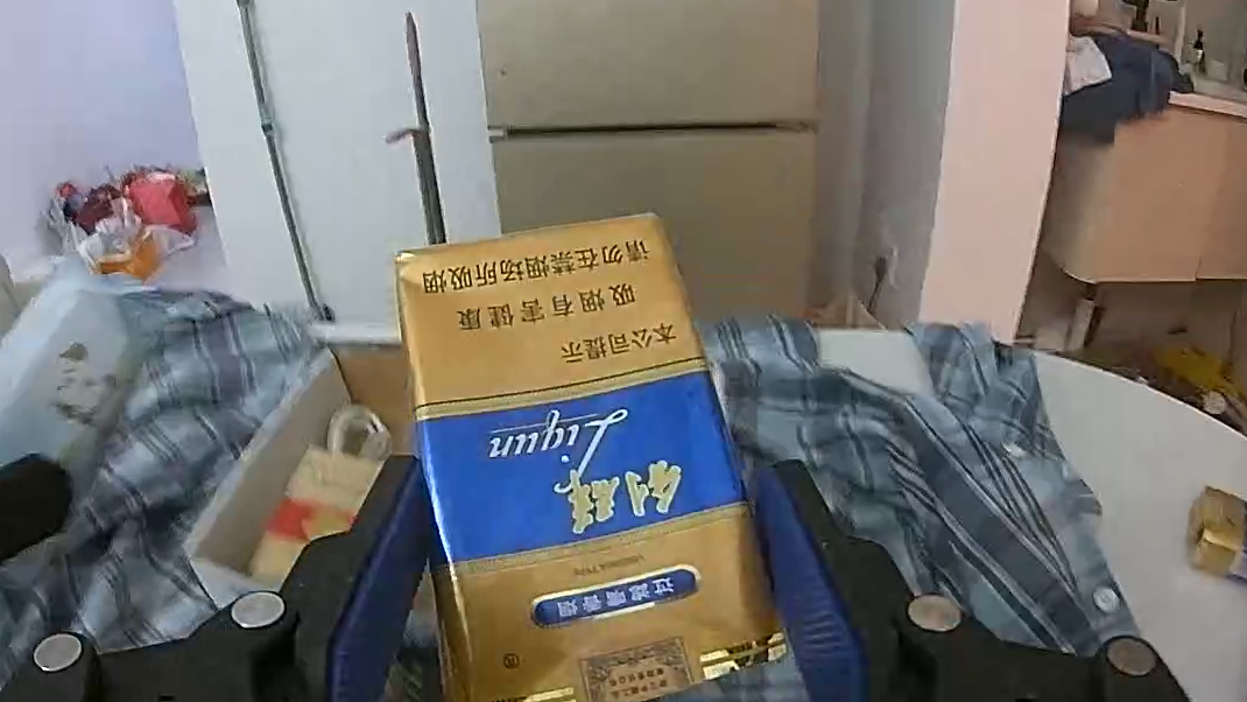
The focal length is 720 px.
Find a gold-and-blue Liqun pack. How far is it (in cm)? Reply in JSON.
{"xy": [599, 575], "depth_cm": 10.4}
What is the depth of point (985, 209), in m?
1.185
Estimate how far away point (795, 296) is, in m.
1.206
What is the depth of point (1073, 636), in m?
0.216
